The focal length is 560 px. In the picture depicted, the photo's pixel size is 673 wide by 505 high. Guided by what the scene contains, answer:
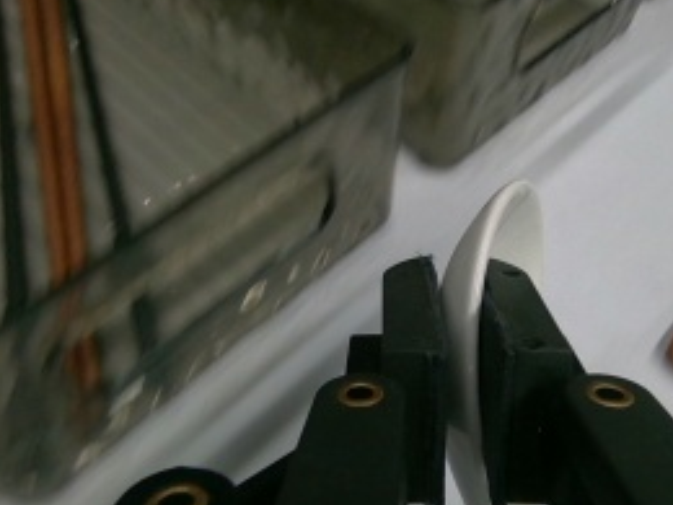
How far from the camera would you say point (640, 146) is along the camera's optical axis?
0.767 ft

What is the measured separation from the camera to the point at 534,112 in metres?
0.245

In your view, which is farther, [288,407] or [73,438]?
[288,407]

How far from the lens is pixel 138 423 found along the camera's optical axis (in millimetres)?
175

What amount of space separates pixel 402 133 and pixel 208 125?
0.081 m

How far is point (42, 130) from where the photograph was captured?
24.1cm

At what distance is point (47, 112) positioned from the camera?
24.6cm

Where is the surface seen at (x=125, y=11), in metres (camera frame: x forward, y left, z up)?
(0.280, 0.098, 0.113)

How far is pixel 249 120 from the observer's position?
242 millimetres

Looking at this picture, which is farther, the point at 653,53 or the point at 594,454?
the point at 653,53

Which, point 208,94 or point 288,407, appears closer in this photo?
point 288,407

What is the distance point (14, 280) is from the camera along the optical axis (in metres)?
0.205

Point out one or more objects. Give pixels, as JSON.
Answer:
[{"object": "white spoon", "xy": [487, 252]}]

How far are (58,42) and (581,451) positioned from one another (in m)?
0.282

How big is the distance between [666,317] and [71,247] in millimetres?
216

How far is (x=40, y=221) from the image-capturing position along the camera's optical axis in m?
0.218

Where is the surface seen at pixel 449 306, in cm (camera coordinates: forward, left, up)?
(9.5, -1.9, -0.9)

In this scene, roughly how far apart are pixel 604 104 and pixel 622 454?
23.1cm
